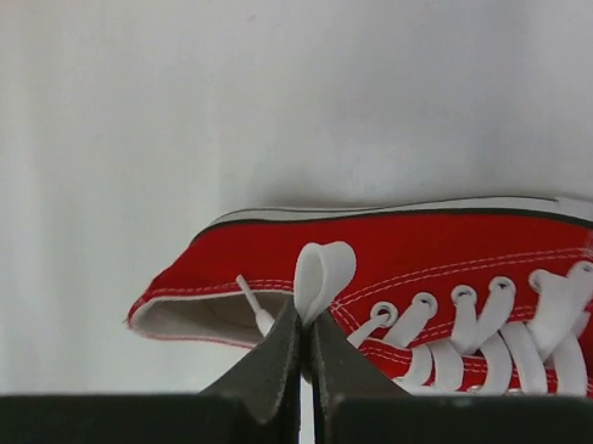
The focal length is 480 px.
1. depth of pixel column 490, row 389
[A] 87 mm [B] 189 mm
B
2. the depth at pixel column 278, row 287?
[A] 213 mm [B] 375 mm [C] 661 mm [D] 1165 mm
A
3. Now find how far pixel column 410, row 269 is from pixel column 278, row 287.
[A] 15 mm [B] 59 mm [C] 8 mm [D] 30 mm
B
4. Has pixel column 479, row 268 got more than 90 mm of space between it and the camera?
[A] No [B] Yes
B
